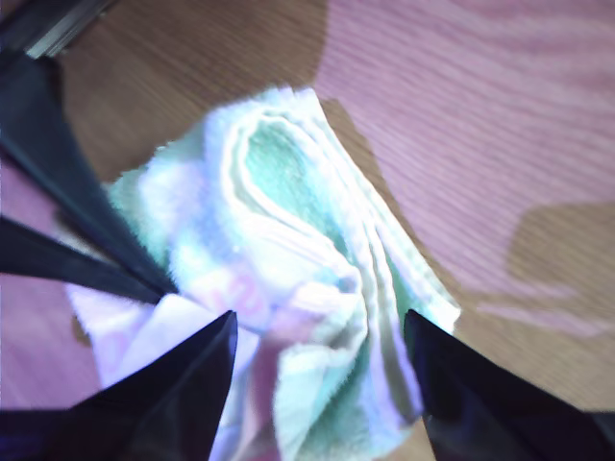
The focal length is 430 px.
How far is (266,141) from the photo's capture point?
147mm

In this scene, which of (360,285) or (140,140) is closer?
(360,285)

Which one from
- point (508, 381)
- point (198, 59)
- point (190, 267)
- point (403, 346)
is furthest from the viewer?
point (198, 59)

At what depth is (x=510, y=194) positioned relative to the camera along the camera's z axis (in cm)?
14.7

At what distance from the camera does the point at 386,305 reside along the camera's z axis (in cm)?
13.9

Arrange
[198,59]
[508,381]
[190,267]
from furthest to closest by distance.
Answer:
[198,59] > [190,267] > [508,381]

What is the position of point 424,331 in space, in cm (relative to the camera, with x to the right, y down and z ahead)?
(2.9, 2.6, 11.4)

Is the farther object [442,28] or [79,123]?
[79,123]

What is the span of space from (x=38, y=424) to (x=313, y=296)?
8.7 cm

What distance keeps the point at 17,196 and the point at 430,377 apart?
0.207 metres

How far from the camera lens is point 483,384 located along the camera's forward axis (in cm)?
8.8

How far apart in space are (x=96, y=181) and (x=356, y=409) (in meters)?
0.112

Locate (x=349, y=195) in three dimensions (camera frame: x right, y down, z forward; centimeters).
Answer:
(1.2, -1.3, 14.7)

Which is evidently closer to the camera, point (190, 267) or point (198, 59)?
point (190, 267)

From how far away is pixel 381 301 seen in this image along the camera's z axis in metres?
0.139

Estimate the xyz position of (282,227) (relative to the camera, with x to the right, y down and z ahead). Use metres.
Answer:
(-0.010, -0.002, 0.140)

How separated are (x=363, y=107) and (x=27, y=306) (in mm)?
178

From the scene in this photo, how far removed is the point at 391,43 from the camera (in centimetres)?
16.3

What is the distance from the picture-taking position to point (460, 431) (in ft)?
0.311

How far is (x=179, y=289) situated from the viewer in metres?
0.160

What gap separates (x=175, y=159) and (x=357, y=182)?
0.215ft

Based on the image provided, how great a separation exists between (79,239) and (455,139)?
13.3cm

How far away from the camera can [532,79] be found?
0.148m
